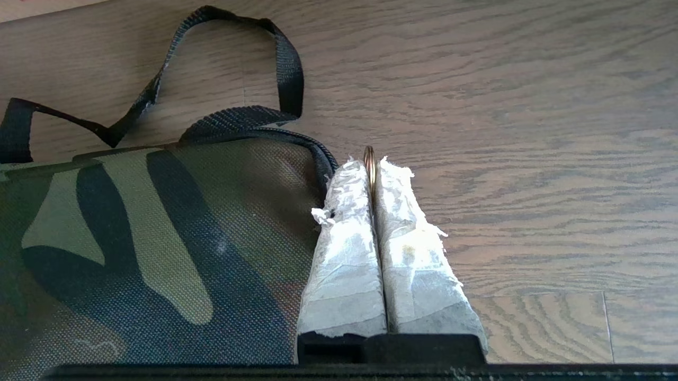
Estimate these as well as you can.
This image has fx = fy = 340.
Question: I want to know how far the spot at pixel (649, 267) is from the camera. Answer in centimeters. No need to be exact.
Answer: 29cm

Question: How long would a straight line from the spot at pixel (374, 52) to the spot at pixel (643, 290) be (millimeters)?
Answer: 324mm

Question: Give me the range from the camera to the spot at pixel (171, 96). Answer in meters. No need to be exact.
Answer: 0.39m

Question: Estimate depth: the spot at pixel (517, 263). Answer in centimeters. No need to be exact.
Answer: 31cm

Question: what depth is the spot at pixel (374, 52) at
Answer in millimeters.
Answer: 354mm

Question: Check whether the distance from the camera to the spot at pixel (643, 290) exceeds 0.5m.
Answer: Nope

